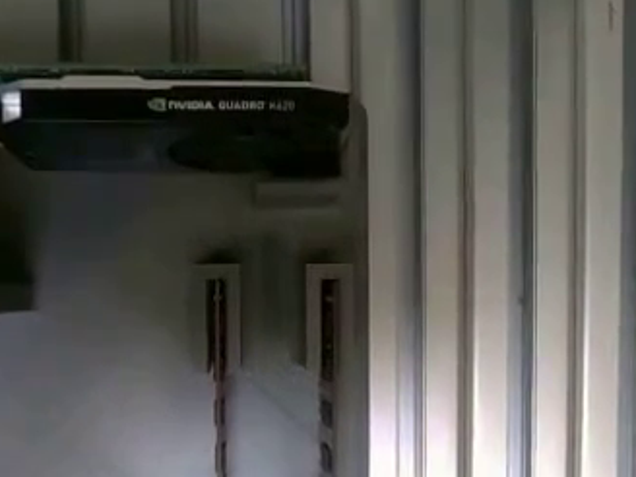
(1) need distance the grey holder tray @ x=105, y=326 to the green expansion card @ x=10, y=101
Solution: 9.4 centimeters
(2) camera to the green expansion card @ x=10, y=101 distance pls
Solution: The camera is 18.8 centimeters from the green expansion card @ x=10, y=101.
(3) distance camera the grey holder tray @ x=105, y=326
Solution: Somewhere near 25.6 centimeters.
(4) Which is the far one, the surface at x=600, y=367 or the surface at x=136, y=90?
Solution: The surface at x=600, y=367 is further.
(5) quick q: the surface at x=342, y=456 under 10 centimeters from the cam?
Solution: no
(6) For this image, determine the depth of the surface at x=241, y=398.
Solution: Looks like 26.0 centimeters.
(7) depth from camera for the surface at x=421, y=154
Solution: That's 27.8 centimeters.
